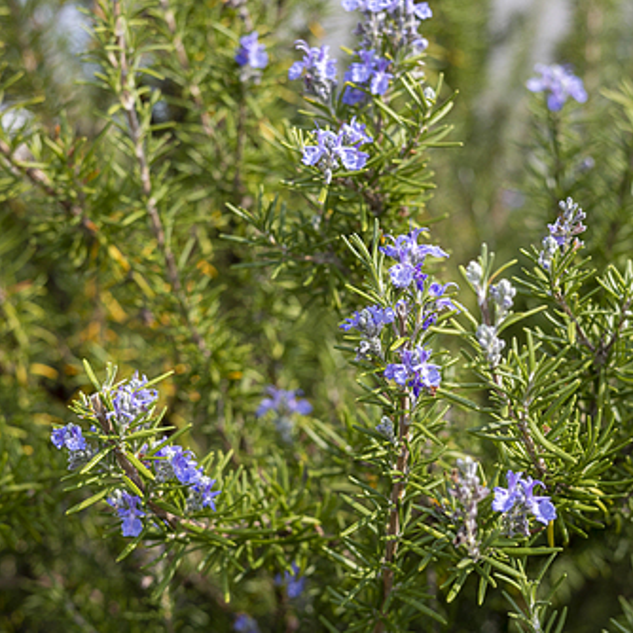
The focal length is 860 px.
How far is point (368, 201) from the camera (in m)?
0.322
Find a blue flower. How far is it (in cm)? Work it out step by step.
Position in the image: (410, 258)
Edges: (397, 287), (423, 230)
Span in the image = sqrt((423 - 397)^2 + (287 - 230)^2) = 63 px
Actual span: about 2.0 cm
Depth = focal length * actual span / span in the image = 860 * 2.0 / 63 = 27.3 cm
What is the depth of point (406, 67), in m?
0.304
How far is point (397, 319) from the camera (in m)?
0.276
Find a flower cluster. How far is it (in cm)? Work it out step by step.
Position in the image: (467, 505)
Edges: (467, 457), (472, 558)
Span in the image = sqrt((472 - 467)^2 + (558 - 457)^2) = 101 px
Actual span: about 3.0 cm
Depth = focal length * actual span / span in the image = 860 * 3.0 / 101 = 25.5 cm
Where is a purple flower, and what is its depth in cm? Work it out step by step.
Position in the image: (338, 150)
Edges: (302, 162), (370, 139)
Span in the image = sqrt((370 - 302)^2 + (162 - 139)^2) = 72 px
Actual span: about 2.4 cm
Depth = focal length * actual span / span in the image = 860 * 2.4 / 72 = 28.7 cm
